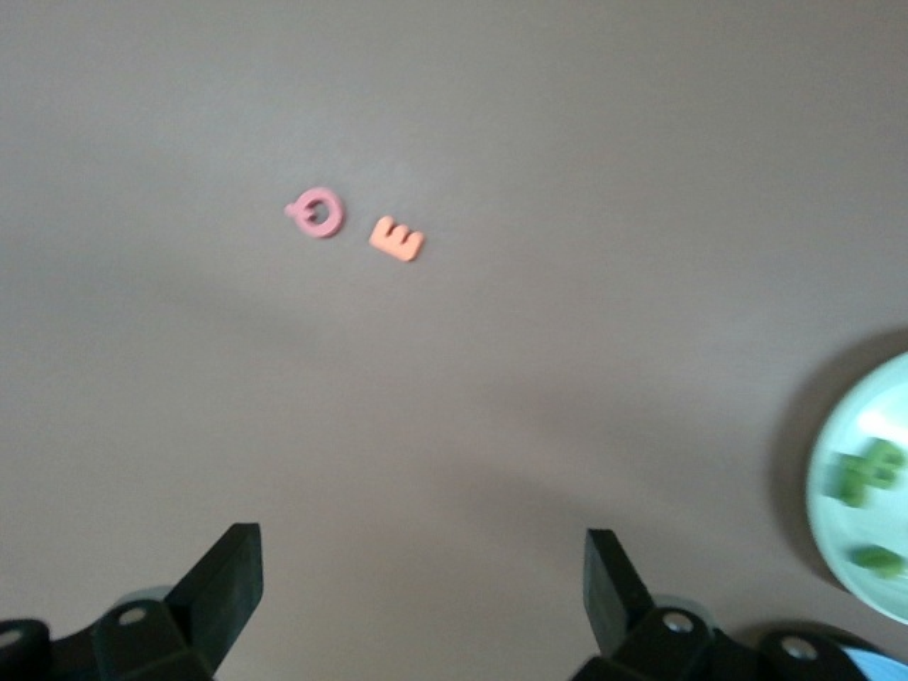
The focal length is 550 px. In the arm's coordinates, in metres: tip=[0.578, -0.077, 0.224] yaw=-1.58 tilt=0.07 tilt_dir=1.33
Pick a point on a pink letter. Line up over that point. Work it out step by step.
Pink letter: at (315, 213)
Where the gripper would land: (465, 409)
Gap right in the picture ≈ -0.103 m
Gap up in the picture ≈ 0.142 m
Picture right, in the arm's axes = (cos(yaw), sin(yaw)) = (cos(-1.58), sin(-1.58)) = (-0.009, -1.000)
Picture up, in the arm's axes = (-sin(yaw), cos(yaw)) = (1.000, -0.009)
Move = gap right · picture right + gap up · picture up = -0.103 · (-0.009, -1.000) + 0.142 · (1.000, -0.009) = (0.143, 0.102) m
New position = tip + move = (0.578, -0.077) + (0.143, 0.102) = (0.721, 0.025) m
Length of the move = √(0.143² + 0.102²) = 0.176 m
Lined up before the move (within 0.02 m)? 0.176 ≥ 0.02, so no
